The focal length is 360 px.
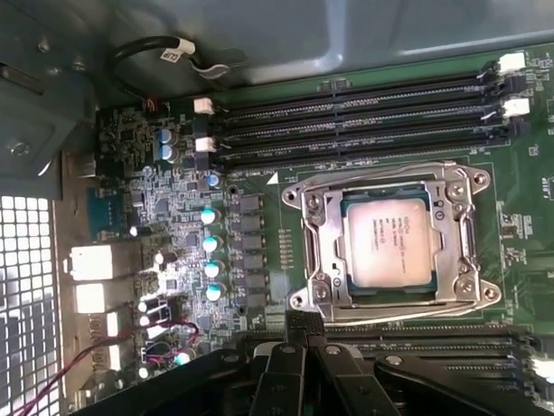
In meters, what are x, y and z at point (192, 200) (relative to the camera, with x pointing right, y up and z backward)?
(-0.048, 0.004, -0.202)

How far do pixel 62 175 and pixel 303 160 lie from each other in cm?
12.7

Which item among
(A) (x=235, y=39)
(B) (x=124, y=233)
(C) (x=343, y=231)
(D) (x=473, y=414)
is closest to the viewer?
(D) (x=473, y=414)

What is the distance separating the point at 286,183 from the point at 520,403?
0.444 ft

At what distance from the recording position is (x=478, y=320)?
17.3 centimetres

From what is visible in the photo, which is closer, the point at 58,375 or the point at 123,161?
the point at 58,375

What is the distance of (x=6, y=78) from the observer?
0.422 feet

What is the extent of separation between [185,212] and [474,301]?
0.516 feet

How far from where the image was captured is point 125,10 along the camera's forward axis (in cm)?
13.1

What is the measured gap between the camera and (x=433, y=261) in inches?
6.74

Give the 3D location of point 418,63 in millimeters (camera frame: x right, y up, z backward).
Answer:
(71, 72, -180)

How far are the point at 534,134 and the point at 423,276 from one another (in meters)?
0.087

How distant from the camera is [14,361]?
0.494 ft

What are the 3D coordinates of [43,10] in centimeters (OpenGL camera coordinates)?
(-8.1, 6.9, -12.4)

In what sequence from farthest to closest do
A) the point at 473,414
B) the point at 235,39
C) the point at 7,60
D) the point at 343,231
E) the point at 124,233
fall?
the point at 124,233
the point at 343,231
the point at 235,39
the point at 7,60
the point at 473,414

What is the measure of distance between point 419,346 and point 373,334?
0.074ft

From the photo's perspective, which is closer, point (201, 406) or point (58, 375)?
point (201, 406)

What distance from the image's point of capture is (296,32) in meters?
0.156

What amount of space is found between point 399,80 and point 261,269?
0.120 m

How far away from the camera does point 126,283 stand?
0.655 feet

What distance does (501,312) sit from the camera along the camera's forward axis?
171mm

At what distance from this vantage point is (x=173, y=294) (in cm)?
20.3

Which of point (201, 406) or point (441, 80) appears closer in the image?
point (201, 406)
